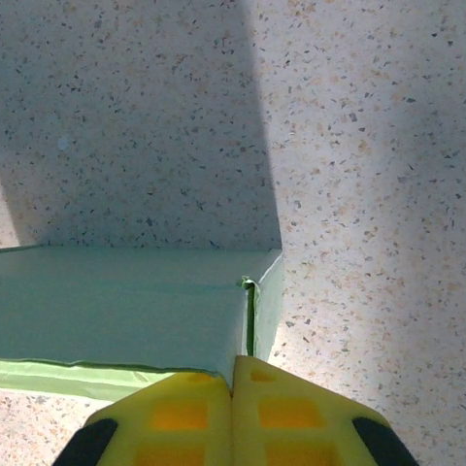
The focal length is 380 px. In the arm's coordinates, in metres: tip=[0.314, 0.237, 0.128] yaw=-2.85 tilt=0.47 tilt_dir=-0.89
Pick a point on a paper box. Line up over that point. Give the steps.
Paper box: pixel (95, 322)
Spot straight below the gripper: (271, 297)
Offset right in the image ≈ -0.036 m
Offset up in the image ≈ 0.013 m (as if seen from straight overhead; perspective puts the point's pixel below the landing spot)
Image right, in the arm's axes = (cos(yaw), sin(yaw)) = (cos(-2.85), sin(-2.85)) = (-0.958, -0.287)
Image up, in the arm's axes = (-sin(yaw), cos(yaw)) = (0.287, -0.958)
Move = offset right × image right + offset up × image up = -0.036 × (-0.958, -0.287) + 0.013 × (0.287, -0.958) = (0.038, -0.002) m
Goal = tip + move = (0.314, 0.237) + (0.038, -0.002) = (0.352, 0.235) m
Distance to move = √(0.038² + (-0.002)²) = 0.038 m
Lined up before moving (within 0.02 m)? 0.038 ≥ 0.02, so no
